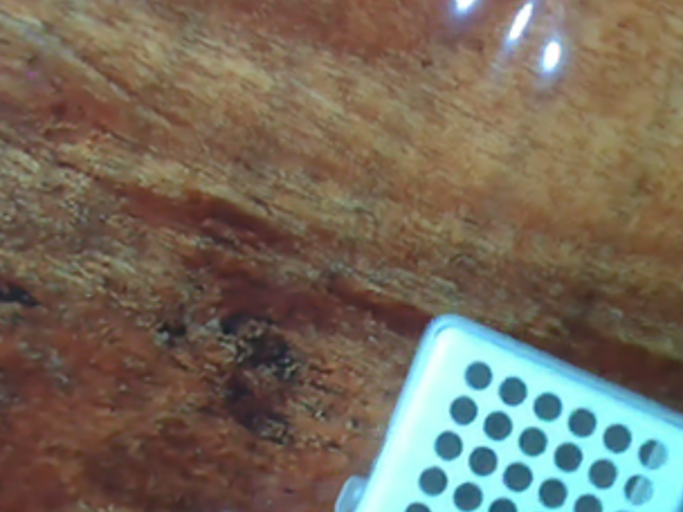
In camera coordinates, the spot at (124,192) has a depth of 34.6 centimeters.
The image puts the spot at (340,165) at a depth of 34.3 centimeters.
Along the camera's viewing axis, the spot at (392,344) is 33.5 centimeters out.
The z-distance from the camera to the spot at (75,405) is 33.8 centimeters.
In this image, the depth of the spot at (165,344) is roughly 33.9 centimeters.
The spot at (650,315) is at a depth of 33.2 centimeters.
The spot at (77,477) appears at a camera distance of 33.6 centimeters.
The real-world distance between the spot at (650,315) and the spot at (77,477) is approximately 19.6 centimeters.
